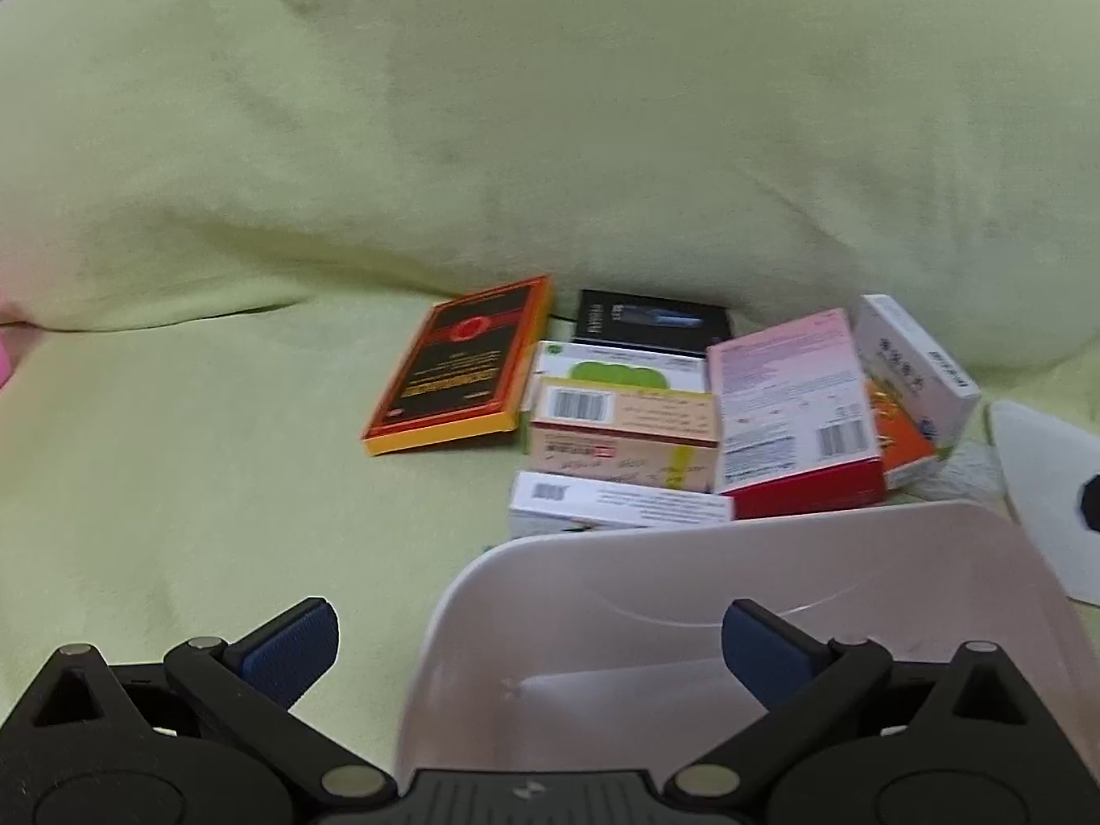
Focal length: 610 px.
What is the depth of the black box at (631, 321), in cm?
47.1
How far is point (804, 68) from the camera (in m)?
0.309
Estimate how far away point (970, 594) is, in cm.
24.4
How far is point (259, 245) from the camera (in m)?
0.494
